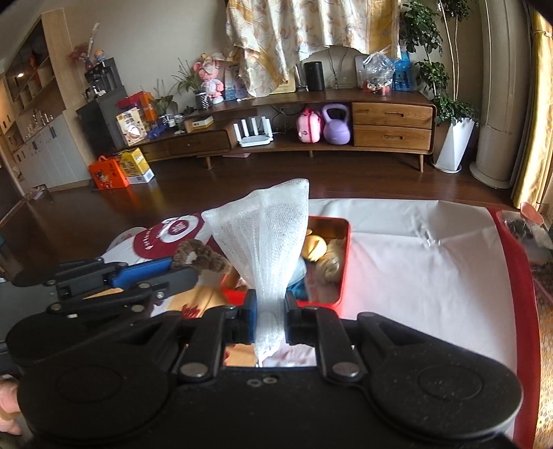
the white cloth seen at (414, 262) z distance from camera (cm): 41.2
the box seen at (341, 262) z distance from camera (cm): 37.8
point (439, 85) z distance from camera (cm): 112.7
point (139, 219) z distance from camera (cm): 166.7
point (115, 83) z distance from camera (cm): 182.5
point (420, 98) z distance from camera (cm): 122.5
